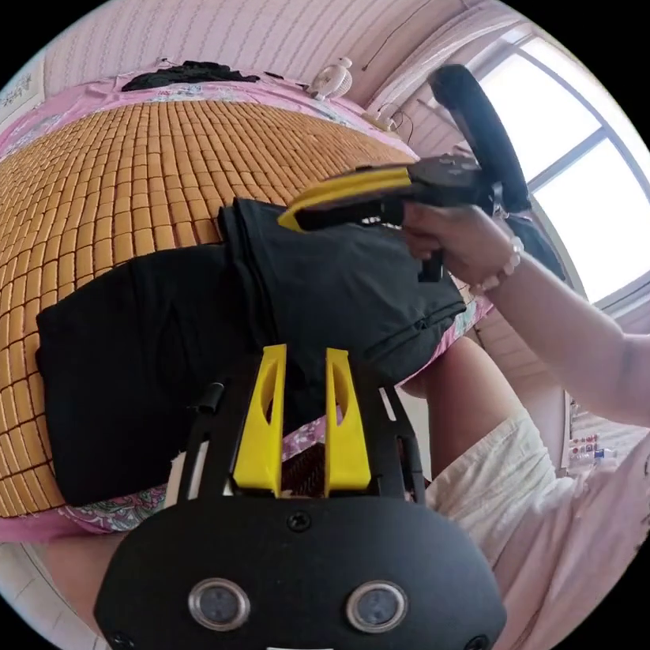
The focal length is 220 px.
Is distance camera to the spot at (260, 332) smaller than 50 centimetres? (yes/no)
yes
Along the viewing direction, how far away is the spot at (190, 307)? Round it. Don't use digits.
twenty-one centimetres
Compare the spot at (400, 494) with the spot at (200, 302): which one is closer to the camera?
the spot at (400, 494)
